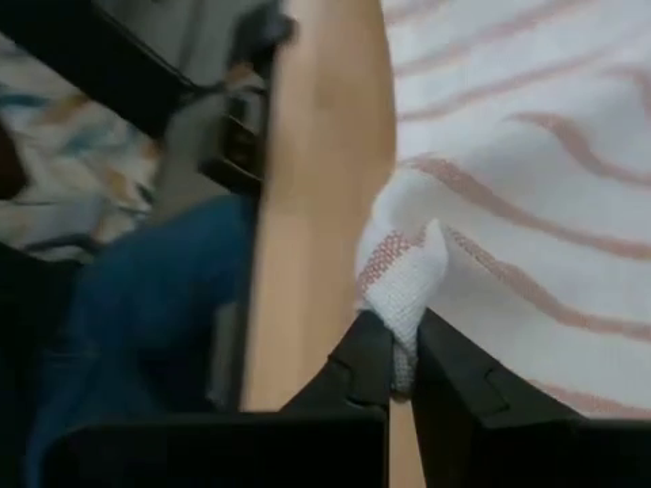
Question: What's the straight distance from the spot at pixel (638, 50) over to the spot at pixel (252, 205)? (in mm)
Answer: About 274 millimetres.

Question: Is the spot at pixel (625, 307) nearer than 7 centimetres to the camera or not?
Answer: No.

